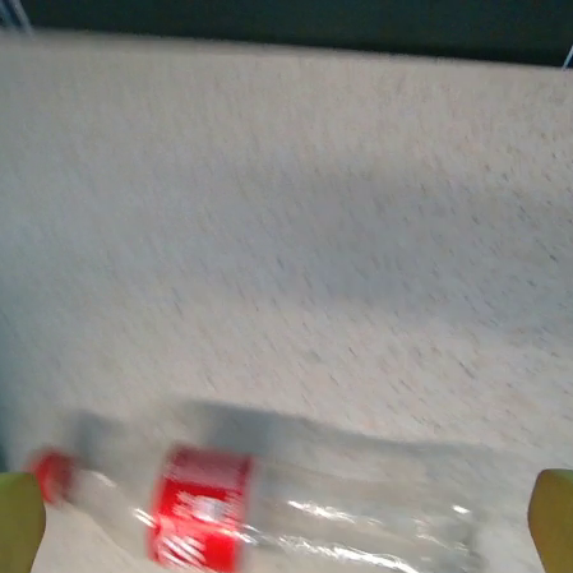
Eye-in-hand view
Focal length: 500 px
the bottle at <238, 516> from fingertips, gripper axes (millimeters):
left: 22, down: 129 and forward: 109
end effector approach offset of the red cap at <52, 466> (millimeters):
159
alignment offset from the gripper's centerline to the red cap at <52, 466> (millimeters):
left: 138 and down: 145
